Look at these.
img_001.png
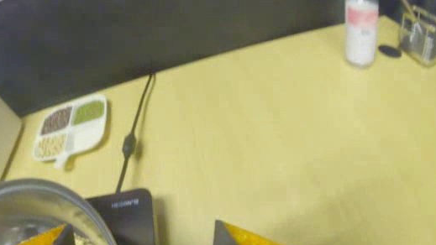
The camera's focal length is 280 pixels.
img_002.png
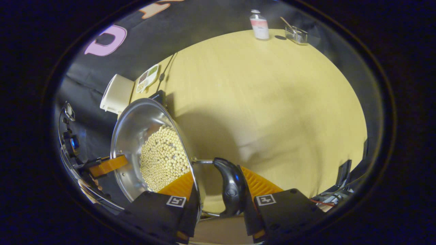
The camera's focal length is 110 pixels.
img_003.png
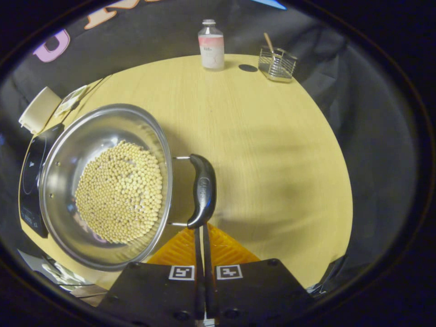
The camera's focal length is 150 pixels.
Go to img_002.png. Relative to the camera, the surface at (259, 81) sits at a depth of 25.9 centimeters.
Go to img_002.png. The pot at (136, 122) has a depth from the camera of 20.9 centimeters.
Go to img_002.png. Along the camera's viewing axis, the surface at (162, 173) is 19.5 centimeters out.
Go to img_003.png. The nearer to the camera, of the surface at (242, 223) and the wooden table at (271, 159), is the surface at (242, 223).
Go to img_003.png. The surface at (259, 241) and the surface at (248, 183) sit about 9.8 centimeters from each other.
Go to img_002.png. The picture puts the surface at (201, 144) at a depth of 27.5 centimeters.
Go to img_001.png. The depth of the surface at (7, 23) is 32.3 centimeters.
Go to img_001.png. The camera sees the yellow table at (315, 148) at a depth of 35.9 centimeters.
